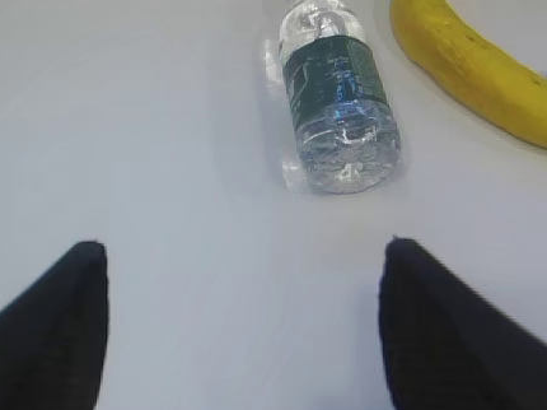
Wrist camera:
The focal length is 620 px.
Estimate how far the banana at (527, 103) sits to the left or right of the gripper tips. I need it in inches. Number only. Count right as positive.
6.9
Forward distance along the approach axis, fingertips to the banana at (527, 103)? I need it in inches. Number only.
10.3
